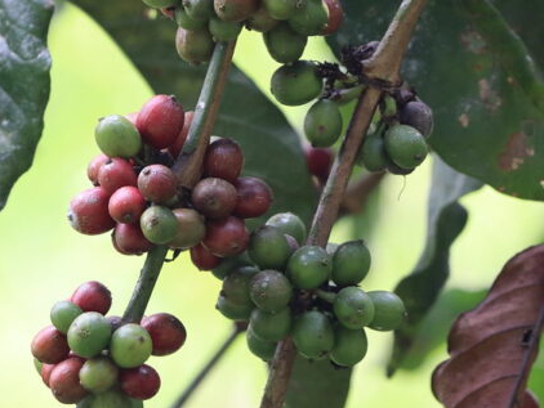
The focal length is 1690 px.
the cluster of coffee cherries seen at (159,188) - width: 46 mm
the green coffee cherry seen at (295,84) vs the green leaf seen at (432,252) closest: The green coffee cherry
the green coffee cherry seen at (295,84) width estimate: 11 mm
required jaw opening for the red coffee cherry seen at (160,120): 12 mm
